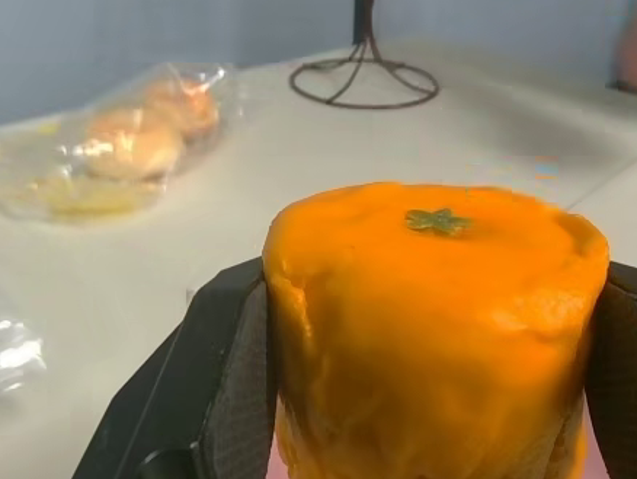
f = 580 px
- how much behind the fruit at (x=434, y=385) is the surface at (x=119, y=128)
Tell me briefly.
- 12.6 in.
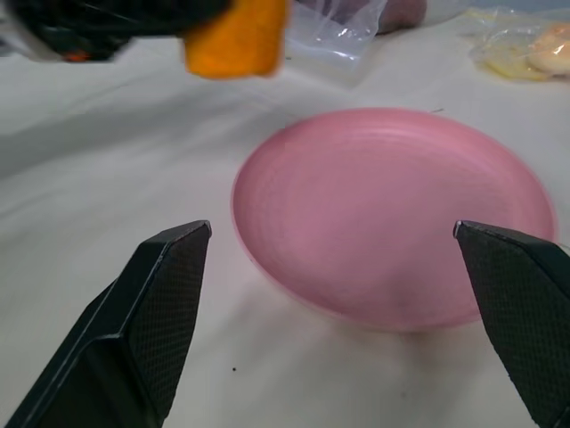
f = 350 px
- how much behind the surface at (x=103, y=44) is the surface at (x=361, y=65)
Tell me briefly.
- 9.4 in.
